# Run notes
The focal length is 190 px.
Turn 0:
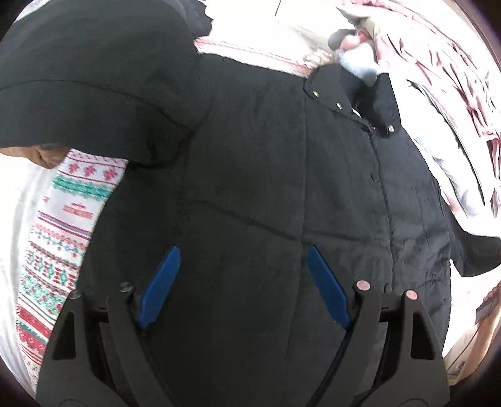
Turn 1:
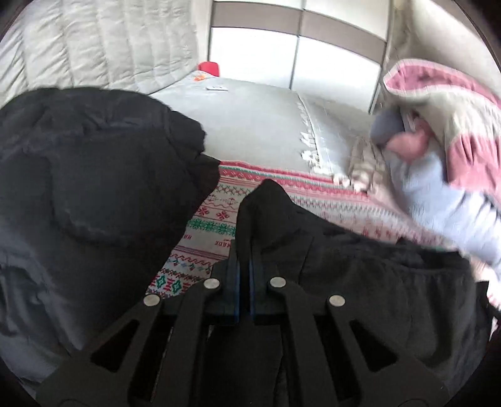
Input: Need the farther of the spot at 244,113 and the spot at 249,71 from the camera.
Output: spot at 249,71
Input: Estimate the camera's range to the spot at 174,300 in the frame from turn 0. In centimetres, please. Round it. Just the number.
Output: 13
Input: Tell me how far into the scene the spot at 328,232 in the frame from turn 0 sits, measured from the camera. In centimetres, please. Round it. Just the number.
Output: 17
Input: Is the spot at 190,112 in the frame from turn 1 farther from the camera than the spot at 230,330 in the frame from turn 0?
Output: yes
